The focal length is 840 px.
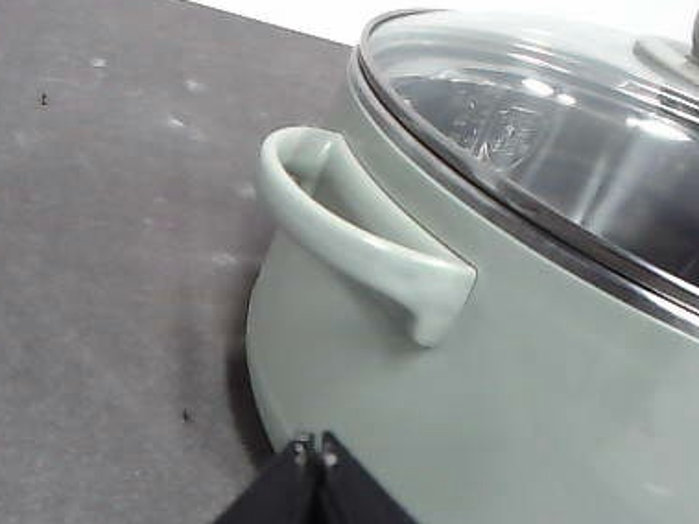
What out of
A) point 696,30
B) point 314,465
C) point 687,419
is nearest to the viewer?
point 314,465

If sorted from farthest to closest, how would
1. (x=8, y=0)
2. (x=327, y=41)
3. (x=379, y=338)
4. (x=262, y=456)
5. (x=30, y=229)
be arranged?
1. (x=327, y=41)
2. (x=8, y=0)
3. (x=30, y=229)
4. (x=262, y=456)
5. (x=379, y=338)

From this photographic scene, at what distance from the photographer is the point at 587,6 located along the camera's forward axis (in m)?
0.831

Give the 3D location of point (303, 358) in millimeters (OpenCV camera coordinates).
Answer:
(-15, 32, 271)

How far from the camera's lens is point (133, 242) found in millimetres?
391

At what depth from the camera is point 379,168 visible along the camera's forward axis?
24.4cm

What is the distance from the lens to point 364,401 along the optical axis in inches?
9.81

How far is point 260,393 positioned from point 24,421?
8.1 centimetres

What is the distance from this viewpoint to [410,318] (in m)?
0.230

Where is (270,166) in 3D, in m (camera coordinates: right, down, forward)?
(-0.022, -0.026, 0.232)

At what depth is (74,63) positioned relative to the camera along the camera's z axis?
0.539 meters

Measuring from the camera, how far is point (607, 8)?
83.5 centimetres

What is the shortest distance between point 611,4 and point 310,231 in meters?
0.711

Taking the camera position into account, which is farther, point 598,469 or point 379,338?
point 379,338

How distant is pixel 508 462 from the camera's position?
222mm

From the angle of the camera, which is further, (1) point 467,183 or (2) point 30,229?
(2) point 30,229

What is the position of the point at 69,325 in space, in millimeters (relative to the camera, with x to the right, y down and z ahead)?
(-111, 25, 328)

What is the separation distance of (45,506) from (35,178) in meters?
0.203

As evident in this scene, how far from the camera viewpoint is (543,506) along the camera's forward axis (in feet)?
0.723

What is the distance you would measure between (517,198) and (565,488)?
7.5 cm

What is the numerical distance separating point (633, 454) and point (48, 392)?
7.79 inches
